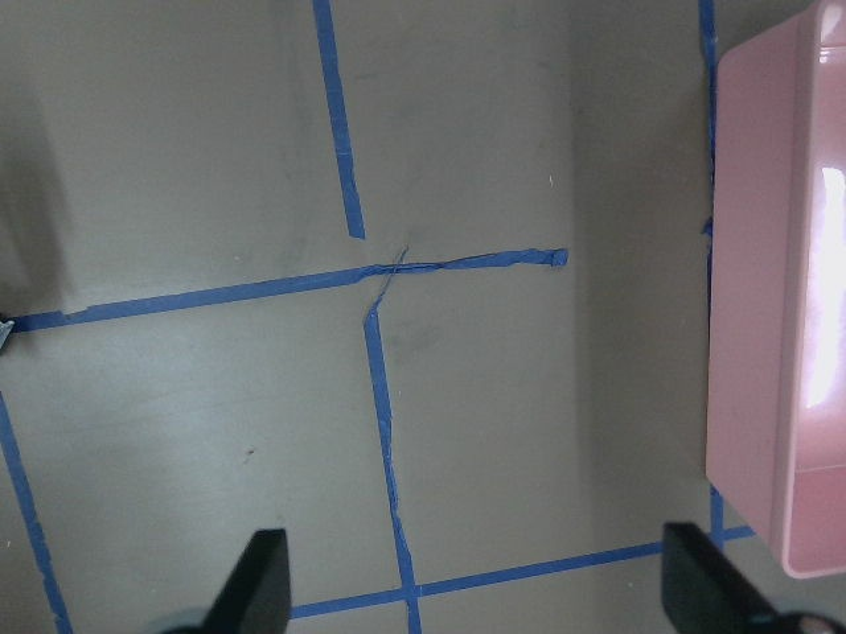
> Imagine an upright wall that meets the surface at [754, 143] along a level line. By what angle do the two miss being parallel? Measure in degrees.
3 degrees
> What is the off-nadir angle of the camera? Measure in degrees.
13 degrees
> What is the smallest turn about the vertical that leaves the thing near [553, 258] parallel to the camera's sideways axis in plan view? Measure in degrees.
6 degrees
